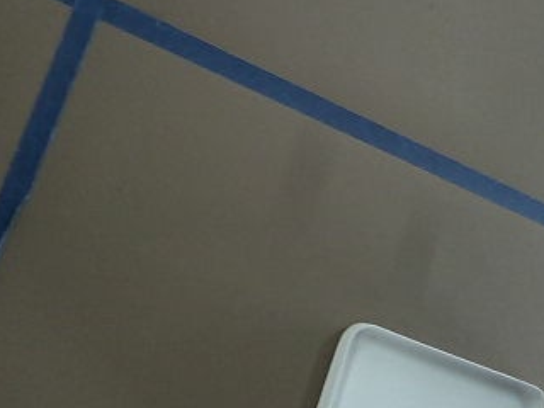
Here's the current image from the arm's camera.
Question: Estimate the distance between the camera and point (509, 124). Round it. Spell it out.
Answer: Thirty-six centimetres.

Question: What's the depth to point (249, 361)? Round it. Spell it out.
Answer: Thirty-two centimetres.

Question: what is distance between point (383, 237) and point (264, 356)
Round it. Spell it out.
Answer: Seven centimetres.

Question: As seen in the photo, which lies farther from the camera: point (2, 390) or point (383, 237)?
Answer: Point (383, 237).

